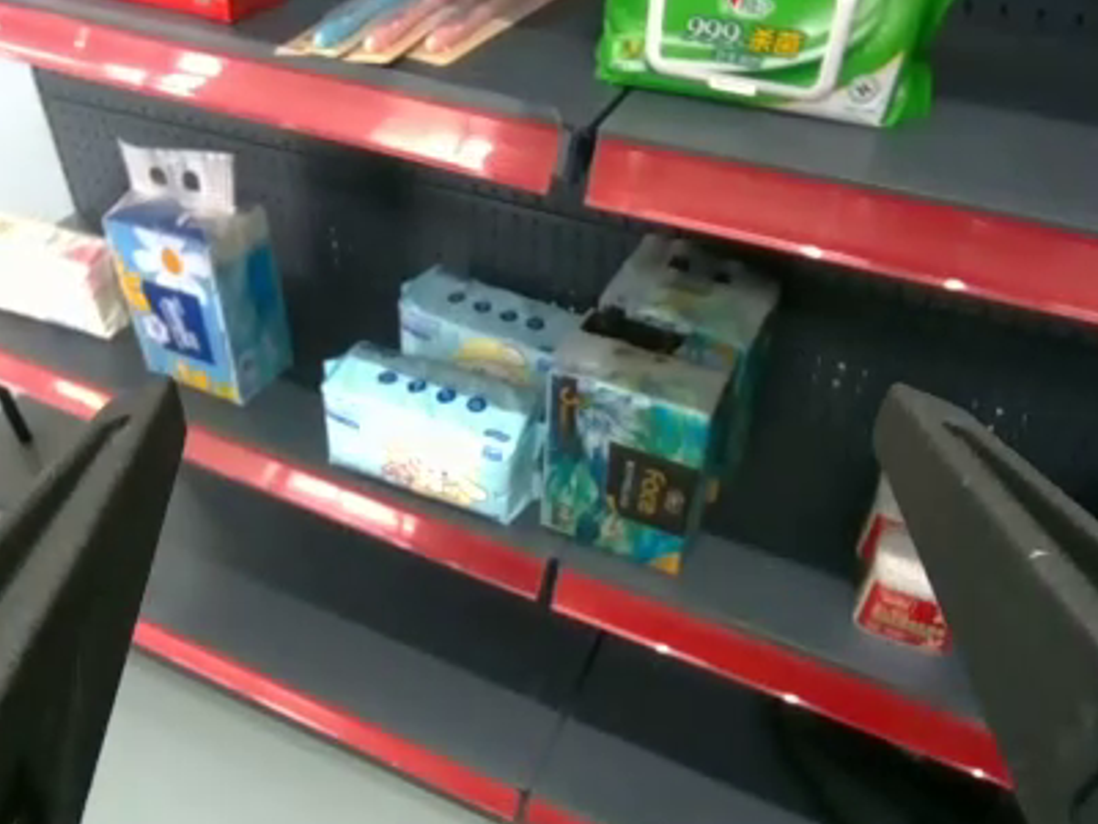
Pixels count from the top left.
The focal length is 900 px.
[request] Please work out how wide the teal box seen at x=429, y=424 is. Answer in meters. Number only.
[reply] 0.130
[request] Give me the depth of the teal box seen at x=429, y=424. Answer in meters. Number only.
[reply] 0.844
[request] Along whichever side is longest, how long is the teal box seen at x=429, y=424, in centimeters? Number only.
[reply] 22.2
